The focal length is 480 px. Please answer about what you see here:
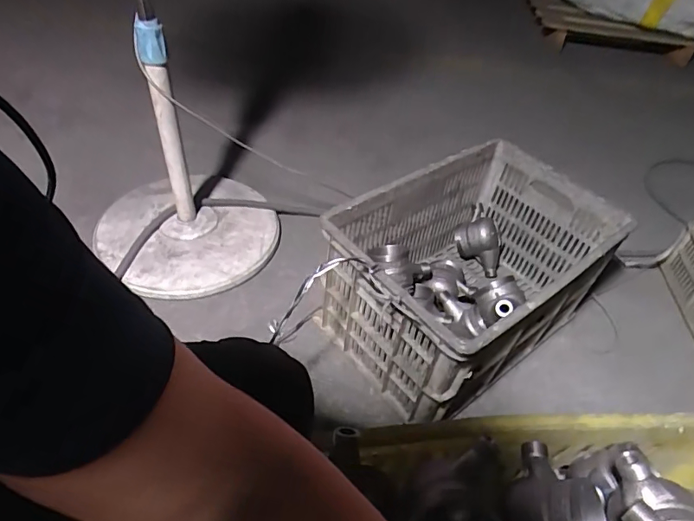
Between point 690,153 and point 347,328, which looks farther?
point 690,153

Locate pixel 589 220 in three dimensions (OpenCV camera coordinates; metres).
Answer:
(0.437, -0.073, 0.868)

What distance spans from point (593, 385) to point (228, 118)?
107.1cm

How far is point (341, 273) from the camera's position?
78.1cm

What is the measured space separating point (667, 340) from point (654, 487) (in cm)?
67.5

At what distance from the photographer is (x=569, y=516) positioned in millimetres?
429

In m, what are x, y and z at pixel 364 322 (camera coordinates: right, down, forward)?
(0.029, 0.102, 0.797)

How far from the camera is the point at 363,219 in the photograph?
78.2 centimetres

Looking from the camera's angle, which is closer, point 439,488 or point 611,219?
point 439,488

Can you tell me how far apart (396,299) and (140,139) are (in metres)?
0.949

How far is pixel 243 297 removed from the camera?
3.210ft

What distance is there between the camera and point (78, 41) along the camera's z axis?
1114 millimetres

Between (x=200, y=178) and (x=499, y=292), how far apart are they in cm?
74.8

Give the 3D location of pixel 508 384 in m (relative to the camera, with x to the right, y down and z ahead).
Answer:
(0.297, 0.228, 0.886)

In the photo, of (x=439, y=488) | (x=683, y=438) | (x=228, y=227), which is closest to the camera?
(x=439, y=488)

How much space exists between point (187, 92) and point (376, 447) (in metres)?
1.181

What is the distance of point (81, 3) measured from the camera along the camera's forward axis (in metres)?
1.018

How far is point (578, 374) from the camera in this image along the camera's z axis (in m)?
0.920

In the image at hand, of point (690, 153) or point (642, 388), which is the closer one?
point (642, 388)

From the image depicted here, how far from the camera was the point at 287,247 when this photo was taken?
107.7 cm

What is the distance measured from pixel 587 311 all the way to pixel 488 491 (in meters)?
0.726

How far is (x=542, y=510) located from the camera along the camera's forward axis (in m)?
0.440

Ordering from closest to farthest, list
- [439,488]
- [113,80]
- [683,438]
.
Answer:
[439,488]
[683,438]
[113,80]
